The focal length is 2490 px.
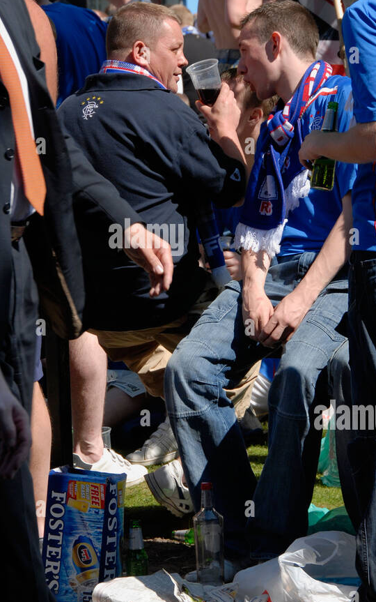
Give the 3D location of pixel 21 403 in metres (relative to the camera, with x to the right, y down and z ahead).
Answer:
(-0.39, 0.24, 5.84)

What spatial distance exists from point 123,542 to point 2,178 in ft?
13.8

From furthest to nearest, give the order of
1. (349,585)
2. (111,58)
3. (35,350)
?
(111,58) → (349,585) → (35,350)

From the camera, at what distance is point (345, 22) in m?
7.60

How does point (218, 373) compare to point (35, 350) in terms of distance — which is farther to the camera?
point (218, 373)

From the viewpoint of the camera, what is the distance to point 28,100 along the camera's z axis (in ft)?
19.7

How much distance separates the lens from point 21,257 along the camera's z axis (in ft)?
19.5

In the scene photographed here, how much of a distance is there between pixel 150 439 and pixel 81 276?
23.0 ft

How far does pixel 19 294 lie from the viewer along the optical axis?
585 cm

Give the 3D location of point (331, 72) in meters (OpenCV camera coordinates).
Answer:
(0.57, -0.90, 9.83)

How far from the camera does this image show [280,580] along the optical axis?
8.31 metres

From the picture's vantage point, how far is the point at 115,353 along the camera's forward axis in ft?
36.7

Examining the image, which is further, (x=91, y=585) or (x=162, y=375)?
(x=162, y=375)

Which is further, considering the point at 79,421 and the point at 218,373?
the point at 79,421

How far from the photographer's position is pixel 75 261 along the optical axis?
20.4 feet

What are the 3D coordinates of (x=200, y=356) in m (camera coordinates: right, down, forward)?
(0.05, 0.20, 9.26)

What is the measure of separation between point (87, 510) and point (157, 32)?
8.15 ft

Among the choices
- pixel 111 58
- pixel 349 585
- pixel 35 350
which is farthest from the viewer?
pixel 111 58

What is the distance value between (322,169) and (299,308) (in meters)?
0.68

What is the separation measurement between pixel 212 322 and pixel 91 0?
179ft

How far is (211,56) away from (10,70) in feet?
36.8

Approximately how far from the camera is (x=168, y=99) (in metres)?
10.3

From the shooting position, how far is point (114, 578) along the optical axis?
8893mm
